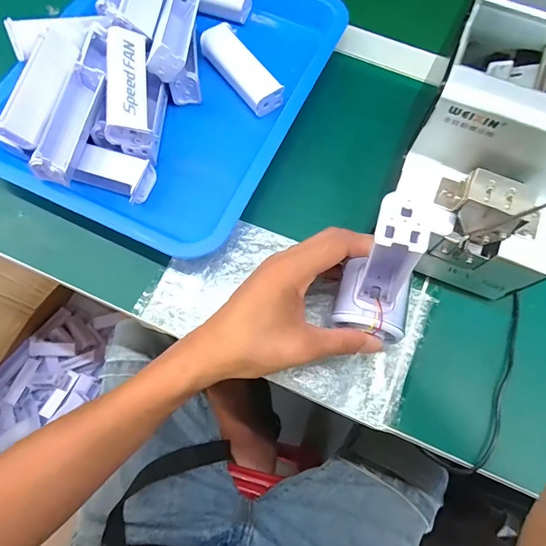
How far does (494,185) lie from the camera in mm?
269

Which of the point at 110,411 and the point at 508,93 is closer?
the point at 508,93

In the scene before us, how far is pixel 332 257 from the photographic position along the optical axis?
0.916ft

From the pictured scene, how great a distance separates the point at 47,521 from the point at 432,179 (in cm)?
38.6

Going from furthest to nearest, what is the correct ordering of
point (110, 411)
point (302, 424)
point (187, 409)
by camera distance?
point (302, 424), point (187, 409), point (110, 411)

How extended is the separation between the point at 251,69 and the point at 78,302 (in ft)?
2.664

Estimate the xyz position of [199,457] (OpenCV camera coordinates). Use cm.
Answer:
(-8.7, 22.0, 47.6)

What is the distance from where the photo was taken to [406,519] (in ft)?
1.615

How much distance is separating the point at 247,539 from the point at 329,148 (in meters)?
0.430

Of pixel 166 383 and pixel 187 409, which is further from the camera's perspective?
pixel 187 409

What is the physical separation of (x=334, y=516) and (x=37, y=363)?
745mm

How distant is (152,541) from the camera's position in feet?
1.377

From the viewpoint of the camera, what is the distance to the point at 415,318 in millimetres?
344

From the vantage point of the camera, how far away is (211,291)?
343 millimetres

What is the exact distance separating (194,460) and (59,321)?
0.641m

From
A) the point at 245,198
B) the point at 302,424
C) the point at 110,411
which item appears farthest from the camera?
the point at 302,424

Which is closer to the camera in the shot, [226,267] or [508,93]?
[508,93]

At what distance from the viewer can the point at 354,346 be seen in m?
0.291

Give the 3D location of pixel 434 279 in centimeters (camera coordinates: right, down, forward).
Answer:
(14.4, 0.6, 35.6)

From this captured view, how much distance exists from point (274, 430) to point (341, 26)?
685 millimetres

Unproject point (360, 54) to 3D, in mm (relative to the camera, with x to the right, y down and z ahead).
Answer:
(96, -239, 436)

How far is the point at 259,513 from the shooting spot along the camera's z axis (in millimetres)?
474

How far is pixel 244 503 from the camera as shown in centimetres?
47.8
